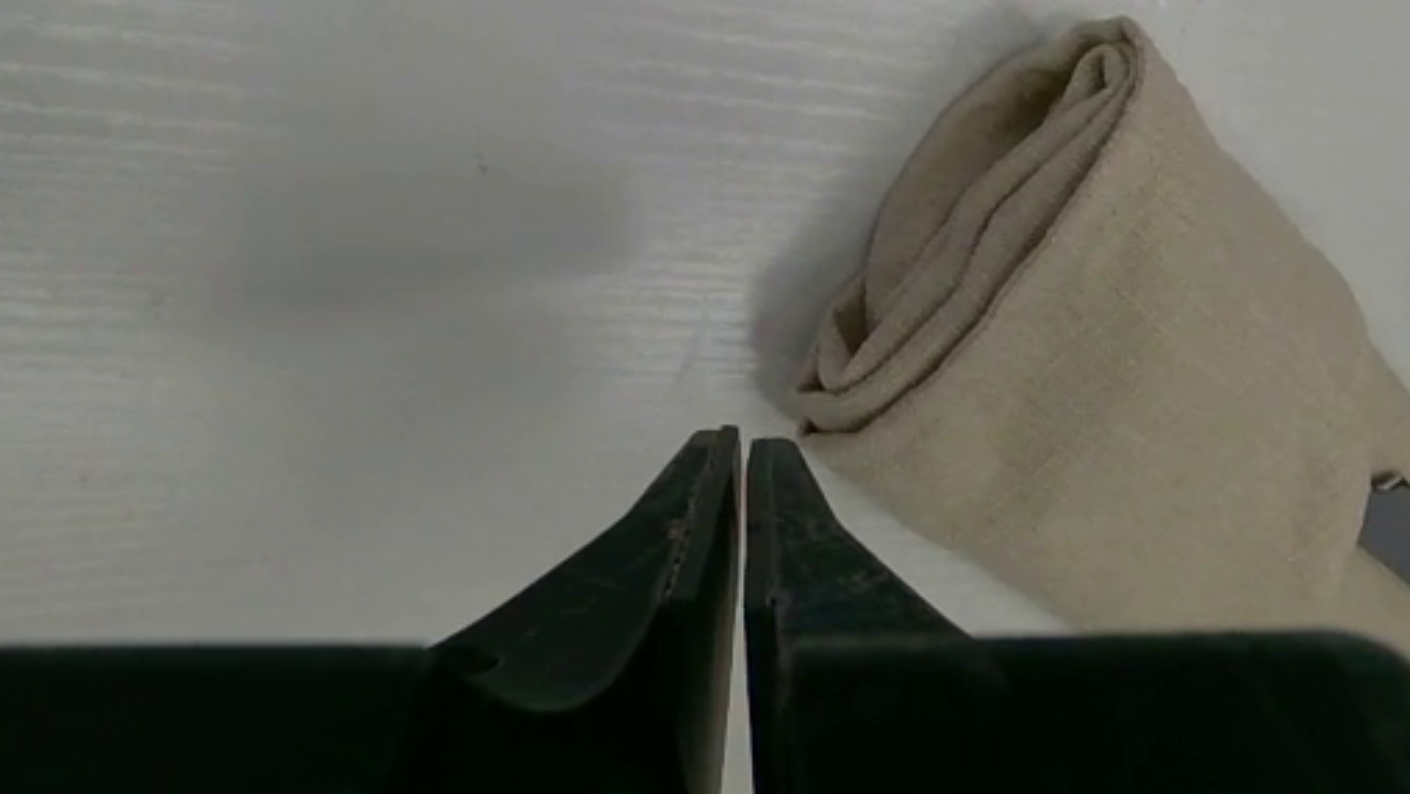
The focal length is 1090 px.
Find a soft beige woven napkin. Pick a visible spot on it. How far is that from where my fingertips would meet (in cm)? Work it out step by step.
Where the fingertips would meet: pixel (742, 453), depth ≈ 14.9 cm
Soft beige woven napkin: pixel (1094, 367), depth ≈ 18.6 cm
Ahead = object depth − fingertip depth = 18.6 − 14.9 = 3.7 cm
Right of the fingertips ≈ 5.9 cm
Down from the fingertips ≈ -1.1 cm
Total distance = √(ahead² + right² + down²) = √(3.7² + 5.9² + (-1.1)²) = 7.1 cm
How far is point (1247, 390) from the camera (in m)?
0.199
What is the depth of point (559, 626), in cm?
8.2
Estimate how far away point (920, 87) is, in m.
0.186
